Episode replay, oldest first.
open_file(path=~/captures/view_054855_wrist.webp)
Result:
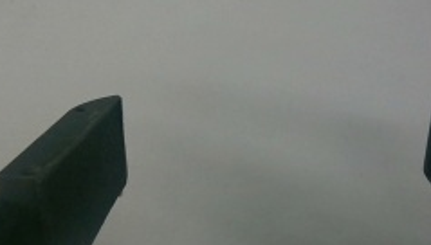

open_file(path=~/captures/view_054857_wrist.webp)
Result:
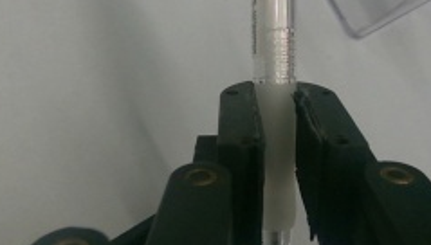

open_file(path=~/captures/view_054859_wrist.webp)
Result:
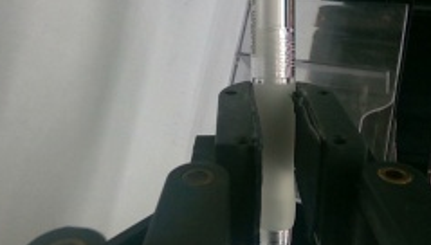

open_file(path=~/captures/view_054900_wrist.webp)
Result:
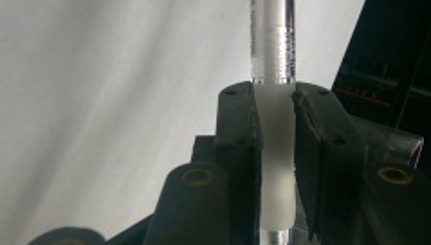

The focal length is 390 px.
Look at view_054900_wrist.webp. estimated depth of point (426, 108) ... 244.6 centimeters
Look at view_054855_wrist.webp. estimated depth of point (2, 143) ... 16.6 centimeters
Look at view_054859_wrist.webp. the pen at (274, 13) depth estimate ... 8.1 centimeters
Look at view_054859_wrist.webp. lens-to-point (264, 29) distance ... 8.2 centimeters
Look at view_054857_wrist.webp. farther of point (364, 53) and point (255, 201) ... Point (364, 53)
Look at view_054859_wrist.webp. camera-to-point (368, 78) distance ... 21.8 centimeters
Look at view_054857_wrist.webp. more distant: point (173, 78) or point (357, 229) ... Point (173, 78)
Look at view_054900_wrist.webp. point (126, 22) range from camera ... 11.5 centimeters
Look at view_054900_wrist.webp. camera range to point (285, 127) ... 9.0 centimeters
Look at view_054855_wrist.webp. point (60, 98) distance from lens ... 17.4 centimeters
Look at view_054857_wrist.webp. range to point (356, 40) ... 19.0 centimeters
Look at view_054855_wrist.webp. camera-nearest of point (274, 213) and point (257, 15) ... Point (274, 213)
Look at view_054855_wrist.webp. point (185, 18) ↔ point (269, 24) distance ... 4.1 centimeters
